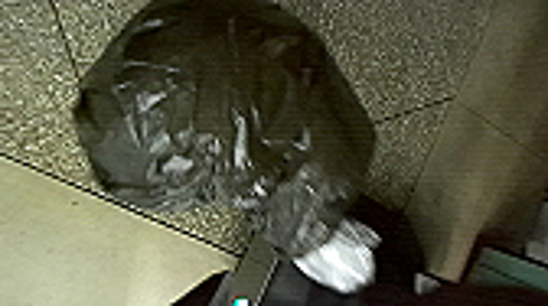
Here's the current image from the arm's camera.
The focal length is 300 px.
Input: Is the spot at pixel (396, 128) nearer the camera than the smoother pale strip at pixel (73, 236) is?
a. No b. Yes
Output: a
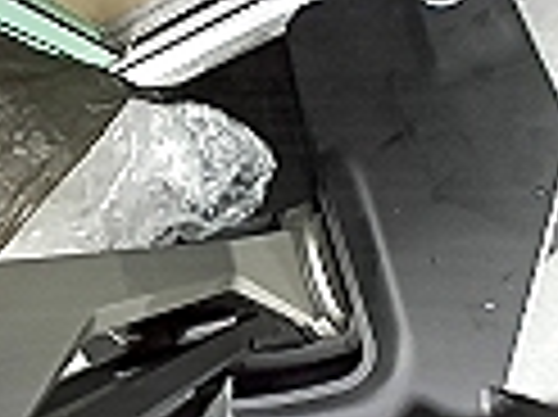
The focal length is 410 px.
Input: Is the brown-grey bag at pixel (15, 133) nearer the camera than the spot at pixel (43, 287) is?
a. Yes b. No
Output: b
